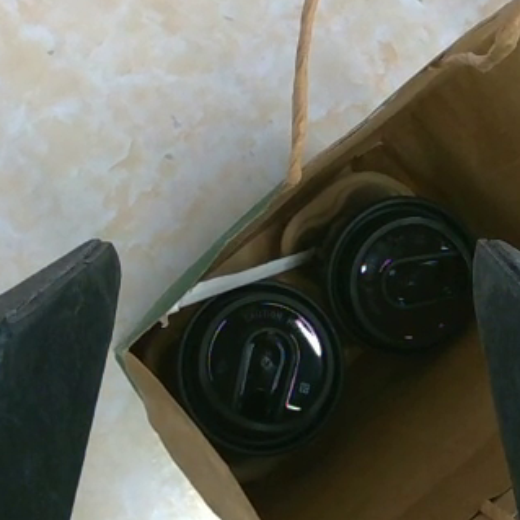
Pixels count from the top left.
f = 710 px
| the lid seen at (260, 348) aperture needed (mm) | 83 |
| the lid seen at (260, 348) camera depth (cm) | 36 |
